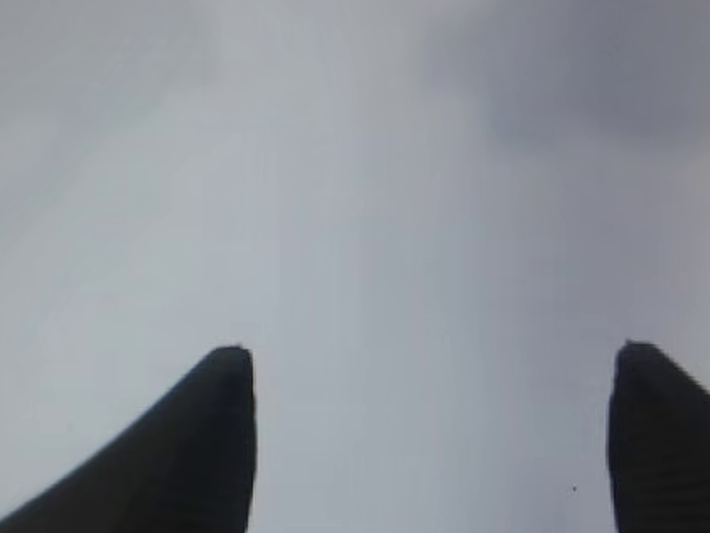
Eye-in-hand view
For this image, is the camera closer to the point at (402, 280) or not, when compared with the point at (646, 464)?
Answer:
No
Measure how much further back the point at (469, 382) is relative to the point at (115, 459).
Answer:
Approx. 18.6 centimeters
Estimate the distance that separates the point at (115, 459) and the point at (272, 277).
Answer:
Approx. 17.9 centimeters
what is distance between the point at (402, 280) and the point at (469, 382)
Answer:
Approx. 4.1 centimeters
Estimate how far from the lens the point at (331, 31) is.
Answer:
Approx. 25.7 centimeters
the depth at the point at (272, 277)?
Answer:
Approx. 27.0 centimeters
